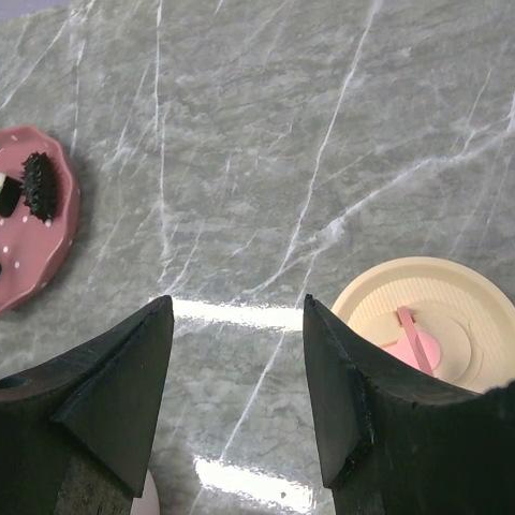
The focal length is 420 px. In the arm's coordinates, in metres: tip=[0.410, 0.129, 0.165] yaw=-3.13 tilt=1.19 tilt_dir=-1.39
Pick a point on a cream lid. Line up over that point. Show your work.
Cream lid: at (436, 327)
Spot straight below the gripper: (332, 340)
Error right in the picture ≈ 0.065 m
Error up in the picture ≈ 0.003 m
Picture right, in the arm's axes = (cos(yaw), sin(yaw)) = (cos(-3.13), sin(-3.13)) = (-1.000, -0.012)
Picture up, in the arm's axes = (-sin(yaw), cos(yaw)) = (0.012, -1.000)
Move = error right × picture right + error up × picture up = 0.065 × (-1.000, -0.012) + 0.003 × (0.012, -1.000) = (-0.065, -0.004) m
Goal = tip + move = (0.410, 0.129) + (-0.065, -0.004) = (0.345, 0.125) m
Length of the move = √((-0.065)² + (-0.004)²) = 0.065 m
Lined up already (within 0.02 m)? 0.065 ≥ 0.02, so no
